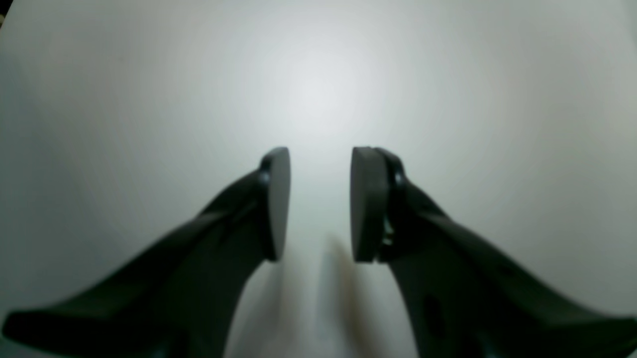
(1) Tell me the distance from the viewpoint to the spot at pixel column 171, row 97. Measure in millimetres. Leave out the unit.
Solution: 204
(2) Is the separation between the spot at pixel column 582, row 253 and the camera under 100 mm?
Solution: no
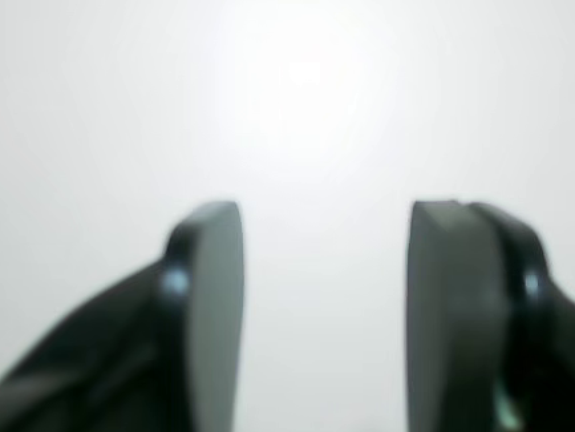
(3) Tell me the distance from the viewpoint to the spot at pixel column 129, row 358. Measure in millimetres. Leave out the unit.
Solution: 80
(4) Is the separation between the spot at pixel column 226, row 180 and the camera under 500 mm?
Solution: yes
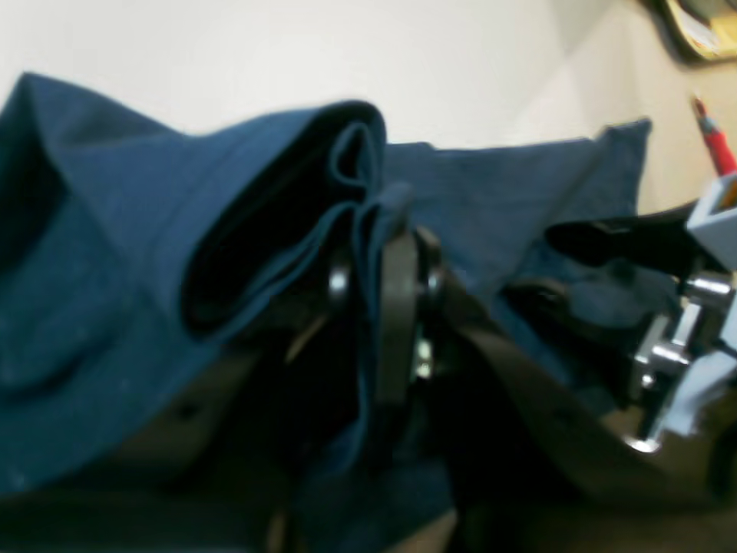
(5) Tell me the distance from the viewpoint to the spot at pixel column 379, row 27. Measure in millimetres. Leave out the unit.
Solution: 257
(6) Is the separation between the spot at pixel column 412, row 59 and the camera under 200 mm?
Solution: no
